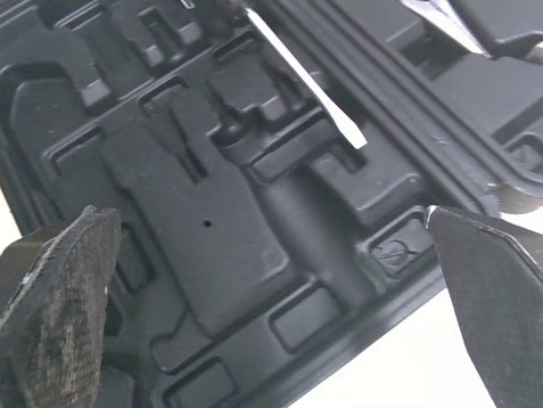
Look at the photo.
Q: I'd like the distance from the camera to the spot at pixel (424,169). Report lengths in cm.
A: Around 16.5 centimeters
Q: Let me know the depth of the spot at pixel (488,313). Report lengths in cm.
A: Around 8.2 centimeters
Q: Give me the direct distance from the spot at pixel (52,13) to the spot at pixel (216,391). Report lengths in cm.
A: Around 20.2 centimeters
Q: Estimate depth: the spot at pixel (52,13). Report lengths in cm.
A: Around 22.1 centimeters
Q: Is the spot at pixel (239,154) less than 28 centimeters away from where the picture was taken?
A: Yep
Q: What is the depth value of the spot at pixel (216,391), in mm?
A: Around 153 millimeters
